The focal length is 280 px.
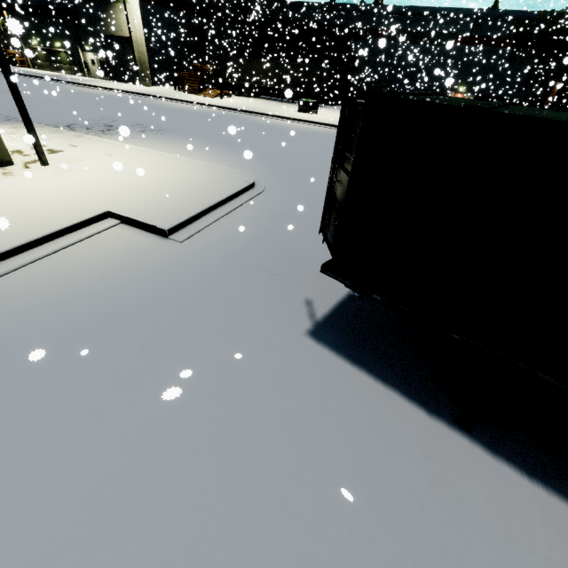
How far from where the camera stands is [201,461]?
3.34 meters

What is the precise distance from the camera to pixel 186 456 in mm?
3371

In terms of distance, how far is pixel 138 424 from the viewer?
3.61 meters

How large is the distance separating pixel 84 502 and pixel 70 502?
0.14 m

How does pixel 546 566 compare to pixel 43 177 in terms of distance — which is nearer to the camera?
pixel 546 566

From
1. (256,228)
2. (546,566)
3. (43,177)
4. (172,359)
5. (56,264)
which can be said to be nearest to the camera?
(546,566)

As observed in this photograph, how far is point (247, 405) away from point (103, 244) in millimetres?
5447

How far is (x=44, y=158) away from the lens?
9.81m

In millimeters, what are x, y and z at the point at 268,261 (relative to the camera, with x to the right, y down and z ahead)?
(-374, -545, 6836)

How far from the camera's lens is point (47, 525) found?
2791 millimetres

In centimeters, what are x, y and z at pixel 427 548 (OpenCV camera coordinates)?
(146, 269, 289)

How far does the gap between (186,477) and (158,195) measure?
786 centimetres

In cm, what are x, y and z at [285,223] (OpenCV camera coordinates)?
(4, -183, 855)

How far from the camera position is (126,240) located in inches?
277

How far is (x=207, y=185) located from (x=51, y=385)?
7.62 m

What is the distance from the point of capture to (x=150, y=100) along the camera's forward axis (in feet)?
87.2

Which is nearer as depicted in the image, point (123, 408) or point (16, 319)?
point (123, 408)

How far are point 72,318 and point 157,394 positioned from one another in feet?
7.67

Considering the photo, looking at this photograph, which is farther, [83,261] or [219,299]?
[83,261]

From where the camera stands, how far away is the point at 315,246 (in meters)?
7.60

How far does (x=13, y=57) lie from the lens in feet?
128

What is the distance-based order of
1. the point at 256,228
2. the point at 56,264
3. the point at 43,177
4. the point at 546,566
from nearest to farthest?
the point at 546,566 < the point at 56,264 < the point at 256,228 < the point at 43,177

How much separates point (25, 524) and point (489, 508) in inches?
192
